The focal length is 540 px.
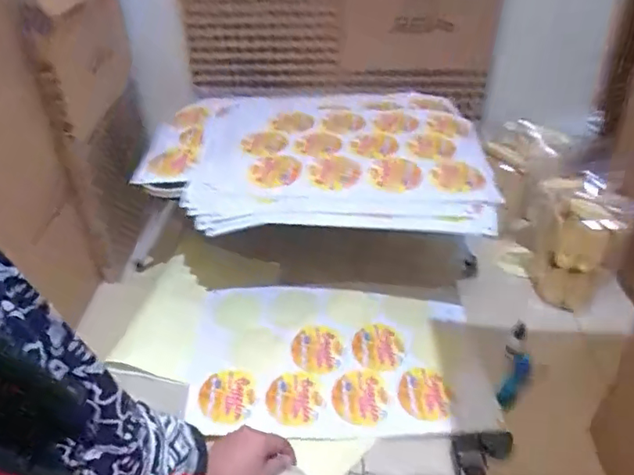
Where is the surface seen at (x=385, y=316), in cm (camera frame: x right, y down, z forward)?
(12.8, 14.6, 99.6)

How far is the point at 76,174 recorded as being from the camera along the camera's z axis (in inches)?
36.95

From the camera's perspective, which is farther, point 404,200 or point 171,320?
point 171,320

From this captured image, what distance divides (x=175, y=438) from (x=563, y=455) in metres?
0.612

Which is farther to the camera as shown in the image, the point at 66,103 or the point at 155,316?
the point at 155,316

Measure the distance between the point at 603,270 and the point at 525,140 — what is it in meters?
0.318

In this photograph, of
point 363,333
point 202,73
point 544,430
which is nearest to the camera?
point 544,430

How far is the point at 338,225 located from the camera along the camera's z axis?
0.889 meters

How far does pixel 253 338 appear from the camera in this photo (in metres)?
1.028

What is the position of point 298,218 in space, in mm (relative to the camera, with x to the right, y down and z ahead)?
(-31, -31, 880)

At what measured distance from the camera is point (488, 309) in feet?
3.512

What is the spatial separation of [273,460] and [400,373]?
342mm

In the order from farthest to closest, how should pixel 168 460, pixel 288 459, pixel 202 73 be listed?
pixel 202 73 → pixel 288 459 → pixel 168 460

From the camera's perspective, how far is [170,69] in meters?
1.210

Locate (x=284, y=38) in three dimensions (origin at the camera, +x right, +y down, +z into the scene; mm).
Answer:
(-72, -434, 1167)

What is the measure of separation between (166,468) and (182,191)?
567mm

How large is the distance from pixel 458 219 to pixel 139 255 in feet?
2.174

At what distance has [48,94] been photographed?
84.3 cm

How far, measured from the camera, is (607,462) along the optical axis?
29.86 inches

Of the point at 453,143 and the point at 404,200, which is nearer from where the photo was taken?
the point at 404,200

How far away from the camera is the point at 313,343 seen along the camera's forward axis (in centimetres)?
94.7

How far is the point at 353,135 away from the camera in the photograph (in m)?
1.045

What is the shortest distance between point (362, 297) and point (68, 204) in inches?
22.11
